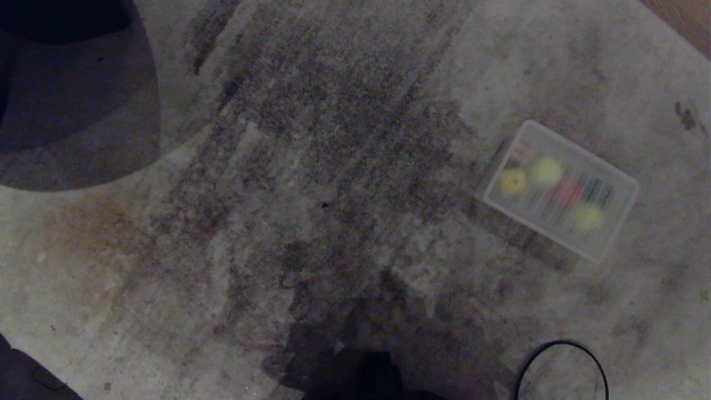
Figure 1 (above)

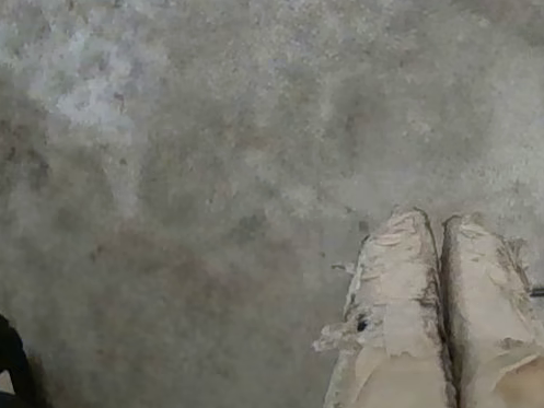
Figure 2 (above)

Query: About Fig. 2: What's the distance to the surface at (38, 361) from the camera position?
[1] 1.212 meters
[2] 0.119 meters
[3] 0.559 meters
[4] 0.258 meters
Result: 3
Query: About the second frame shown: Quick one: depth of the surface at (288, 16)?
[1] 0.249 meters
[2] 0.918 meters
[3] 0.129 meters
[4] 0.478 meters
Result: 4
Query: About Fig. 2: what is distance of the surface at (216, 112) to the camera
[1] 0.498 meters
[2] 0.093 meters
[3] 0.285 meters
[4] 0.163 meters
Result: 1
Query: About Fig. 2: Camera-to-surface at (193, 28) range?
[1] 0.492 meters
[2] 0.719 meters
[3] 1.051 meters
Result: 1
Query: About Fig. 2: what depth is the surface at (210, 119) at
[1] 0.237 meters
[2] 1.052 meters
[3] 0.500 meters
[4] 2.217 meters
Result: 3
